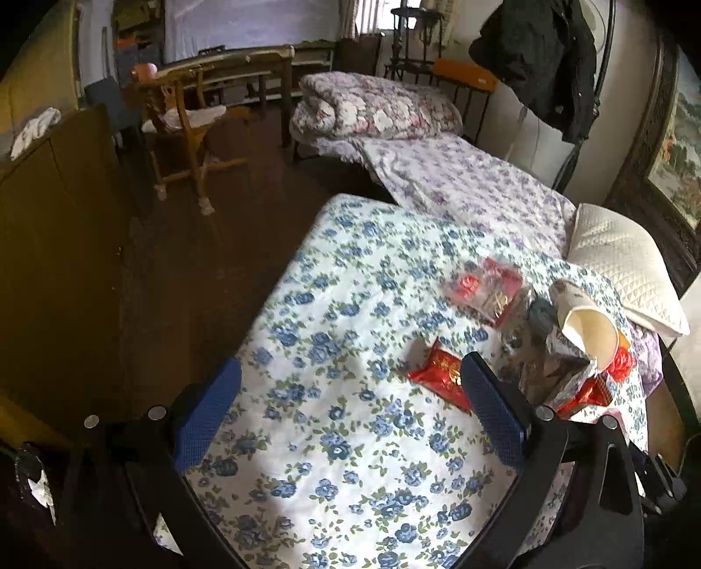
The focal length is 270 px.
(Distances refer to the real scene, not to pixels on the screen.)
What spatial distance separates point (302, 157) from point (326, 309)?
60.96 inches

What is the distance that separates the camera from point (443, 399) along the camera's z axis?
0.182 meters

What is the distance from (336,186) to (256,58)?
976 millimetres

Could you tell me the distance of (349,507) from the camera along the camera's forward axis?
0.127 metres

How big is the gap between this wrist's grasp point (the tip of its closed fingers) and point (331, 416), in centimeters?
7.3

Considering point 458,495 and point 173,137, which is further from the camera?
point 173,137

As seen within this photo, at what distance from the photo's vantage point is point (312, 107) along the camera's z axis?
1.031m

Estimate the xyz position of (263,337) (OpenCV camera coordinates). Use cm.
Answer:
(-7.0, 4.6, 20.6)

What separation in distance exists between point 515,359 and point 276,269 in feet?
2.844

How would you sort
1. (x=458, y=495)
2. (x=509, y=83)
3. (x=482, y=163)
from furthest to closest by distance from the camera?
(x=482, y=163)
(x=509, y=83)
(x=458, y=495)

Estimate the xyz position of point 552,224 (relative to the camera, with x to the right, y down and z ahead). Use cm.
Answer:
(72.6, -20.1, 76.0)

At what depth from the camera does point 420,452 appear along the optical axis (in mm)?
155

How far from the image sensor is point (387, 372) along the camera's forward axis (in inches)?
7.73

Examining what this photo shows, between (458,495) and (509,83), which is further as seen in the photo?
(509,83)

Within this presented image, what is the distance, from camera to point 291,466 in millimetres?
144

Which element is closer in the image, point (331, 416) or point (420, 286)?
point (331, 416)

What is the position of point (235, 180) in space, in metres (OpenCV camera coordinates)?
(-0.643, -0.556, 1.332)

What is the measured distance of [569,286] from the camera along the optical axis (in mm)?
187

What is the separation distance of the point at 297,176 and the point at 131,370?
1.237 meters

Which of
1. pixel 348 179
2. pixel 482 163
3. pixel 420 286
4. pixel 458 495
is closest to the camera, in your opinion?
pixel 458 495

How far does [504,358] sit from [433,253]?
0.452ft

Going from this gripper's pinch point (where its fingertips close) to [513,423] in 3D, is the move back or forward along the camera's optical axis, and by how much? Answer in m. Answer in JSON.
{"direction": "back", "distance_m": 0.068}

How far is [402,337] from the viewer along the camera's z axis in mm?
217

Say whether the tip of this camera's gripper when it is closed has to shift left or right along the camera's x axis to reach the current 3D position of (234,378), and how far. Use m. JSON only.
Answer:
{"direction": "left", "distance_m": 0.048}

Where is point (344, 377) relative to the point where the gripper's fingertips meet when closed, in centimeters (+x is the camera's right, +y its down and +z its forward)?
(-0.5, 3.7, 6.1)

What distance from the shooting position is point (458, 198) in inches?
26.59

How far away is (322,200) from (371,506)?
1262mm
